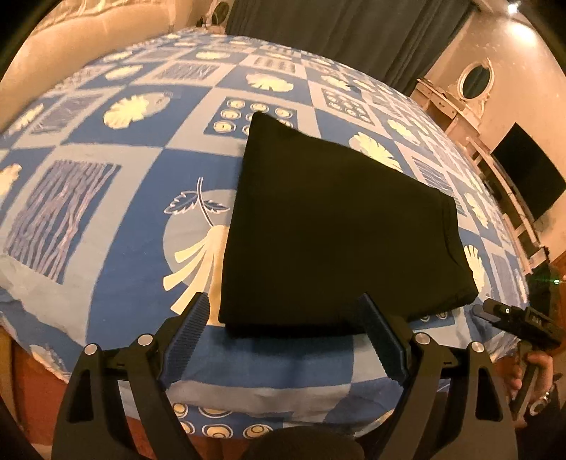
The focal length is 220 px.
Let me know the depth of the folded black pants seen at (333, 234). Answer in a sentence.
The depth at the folded black pants seen at (333, 234) is 171 mm.

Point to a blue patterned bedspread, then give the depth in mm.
(106, 197), 175 mm

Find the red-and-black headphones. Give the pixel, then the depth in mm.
This photo doesn't show any red-and-black headphones.

